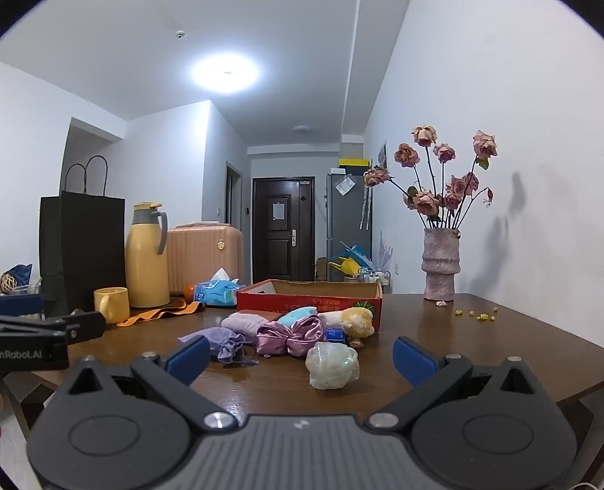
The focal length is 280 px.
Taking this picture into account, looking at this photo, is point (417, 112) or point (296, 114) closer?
point (417, 112)

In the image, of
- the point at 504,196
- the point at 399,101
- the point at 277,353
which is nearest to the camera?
the point at 277,353

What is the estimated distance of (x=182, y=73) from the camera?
2135mm

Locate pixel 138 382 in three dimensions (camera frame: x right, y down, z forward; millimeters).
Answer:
(-53, 35, 73)

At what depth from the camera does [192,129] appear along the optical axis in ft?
9.455

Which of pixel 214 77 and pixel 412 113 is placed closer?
pixel 412 113

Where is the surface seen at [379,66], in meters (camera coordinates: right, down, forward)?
(0.682, -1.853, 1.955)

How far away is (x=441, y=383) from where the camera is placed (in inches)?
2.78

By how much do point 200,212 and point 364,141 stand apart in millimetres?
2414

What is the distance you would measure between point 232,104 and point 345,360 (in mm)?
3623

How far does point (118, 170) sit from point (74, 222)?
3379 millimetres

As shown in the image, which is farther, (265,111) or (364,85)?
(265,111)

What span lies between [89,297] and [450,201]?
3.324 feet

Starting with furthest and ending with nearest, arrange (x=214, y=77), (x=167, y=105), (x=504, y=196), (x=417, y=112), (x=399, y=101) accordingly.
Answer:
1. (x=167, y=105)
2. (x=214, y=77)
3. (x=399, y=101)
4. (x=417, y=112)
5. (x=504, y=196)

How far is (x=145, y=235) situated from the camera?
707mm

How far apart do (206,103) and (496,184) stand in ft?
10.808

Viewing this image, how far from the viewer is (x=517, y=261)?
0.665m

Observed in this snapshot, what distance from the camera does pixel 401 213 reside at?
2.040 metres

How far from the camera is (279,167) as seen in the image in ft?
16.359

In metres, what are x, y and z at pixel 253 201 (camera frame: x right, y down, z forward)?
(-0.946, -1.319, 5.104)

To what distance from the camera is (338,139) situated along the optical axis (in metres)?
4.322

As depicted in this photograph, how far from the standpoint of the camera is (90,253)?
0.555m

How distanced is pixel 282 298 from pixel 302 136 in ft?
14.258
